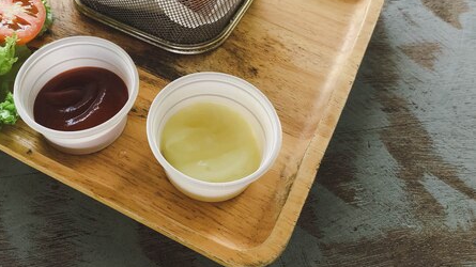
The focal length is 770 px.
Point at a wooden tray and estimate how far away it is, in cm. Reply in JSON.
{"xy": [259, 51], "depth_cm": 43.3}
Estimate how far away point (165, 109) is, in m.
0.378
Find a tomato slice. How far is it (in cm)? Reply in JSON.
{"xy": [1, 11], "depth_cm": 42.4}
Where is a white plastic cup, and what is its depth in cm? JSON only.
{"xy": [226, 97], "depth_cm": 38.6}
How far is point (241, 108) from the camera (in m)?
0.383
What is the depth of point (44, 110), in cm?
38.8
